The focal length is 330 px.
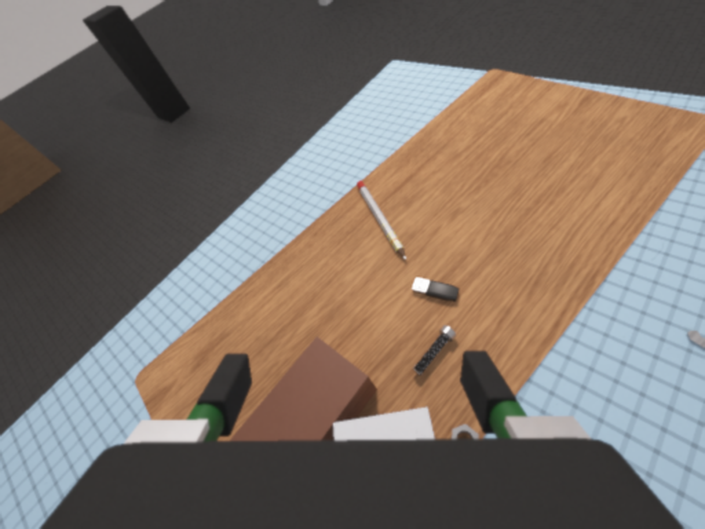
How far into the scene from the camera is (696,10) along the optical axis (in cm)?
139.7

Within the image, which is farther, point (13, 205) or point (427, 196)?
point (13, 205)

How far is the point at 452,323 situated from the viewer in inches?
10.52

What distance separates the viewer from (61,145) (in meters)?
2.16

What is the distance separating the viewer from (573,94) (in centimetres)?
38.2

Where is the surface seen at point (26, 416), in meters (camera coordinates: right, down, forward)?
(-0.306, 0.143, 0.315)

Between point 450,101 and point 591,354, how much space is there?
339 millimetres

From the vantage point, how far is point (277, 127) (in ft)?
5.45

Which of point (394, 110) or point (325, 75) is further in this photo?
point (325, 75)

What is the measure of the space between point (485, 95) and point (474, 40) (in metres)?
1.62

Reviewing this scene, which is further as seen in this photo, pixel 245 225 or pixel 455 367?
pixel 245 225

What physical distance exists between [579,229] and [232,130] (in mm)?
1810

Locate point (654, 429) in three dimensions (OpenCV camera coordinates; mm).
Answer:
(183, 100, 203)

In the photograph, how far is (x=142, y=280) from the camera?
1.28 m

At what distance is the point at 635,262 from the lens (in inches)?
10.28

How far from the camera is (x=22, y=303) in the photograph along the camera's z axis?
137.0cm

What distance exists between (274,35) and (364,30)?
0.71 meters
